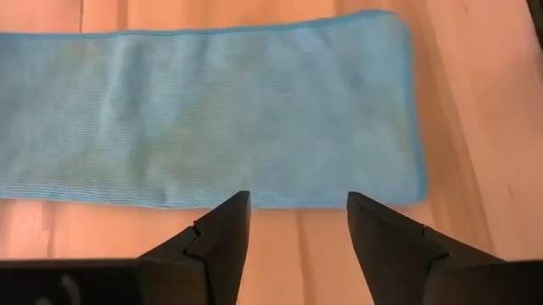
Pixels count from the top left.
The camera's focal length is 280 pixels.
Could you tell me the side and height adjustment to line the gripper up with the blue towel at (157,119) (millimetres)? 103 mm left, then 8 mm up.
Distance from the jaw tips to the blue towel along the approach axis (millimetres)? Roughly 118 mm.
